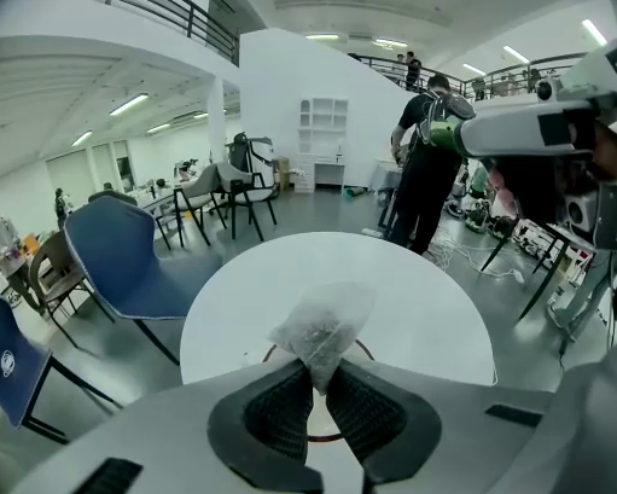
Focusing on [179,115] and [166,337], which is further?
[179,115]

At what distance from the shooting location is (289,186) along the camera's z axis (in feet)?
14.633

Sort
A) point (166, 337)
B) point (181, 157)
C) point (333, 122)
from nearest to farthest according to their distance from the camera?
point (166, 337), point (333, 122), point (181, 157)

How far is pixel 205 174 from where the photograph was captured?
1734mm

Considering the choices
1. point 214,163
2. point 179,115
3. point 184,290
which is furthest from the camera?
point 179,115

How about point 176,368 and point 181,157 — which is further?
point 181,157

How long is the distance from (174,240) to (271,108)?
372.7cm

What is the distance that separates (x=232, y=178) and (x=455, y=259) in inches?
108.27

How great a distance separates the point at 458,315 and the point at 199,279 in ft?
3.085

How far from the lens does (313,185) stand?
4.181m

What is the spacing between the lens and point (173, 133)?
636.5cm

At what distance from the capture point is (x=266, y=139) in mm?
3385

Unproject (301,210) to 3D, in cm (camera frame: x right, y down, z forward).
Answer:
(-12.5, -61.8, 309.0)

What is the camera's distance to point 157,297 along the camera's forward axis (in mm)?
664

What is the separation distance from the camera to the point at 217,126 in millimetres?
3274

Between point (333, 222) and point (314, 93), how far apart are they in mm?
3335

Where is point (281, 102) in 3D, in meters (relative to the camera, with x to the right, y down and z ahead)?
(-0.660, -3.442, 3.758)

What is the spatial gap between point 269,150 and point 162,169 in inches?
290.71

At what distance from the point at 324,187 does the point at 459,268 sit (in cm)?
369.6

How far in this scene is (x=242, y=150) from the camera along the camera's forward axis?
277.9 cm

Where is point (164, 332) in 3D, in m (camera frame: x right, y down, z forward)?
(-1.100, 0.623, 1.103)

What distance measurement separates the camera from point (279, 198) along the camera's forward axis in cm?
375.5

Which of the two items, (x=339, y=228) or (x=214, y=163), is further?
(x=339, y=228)
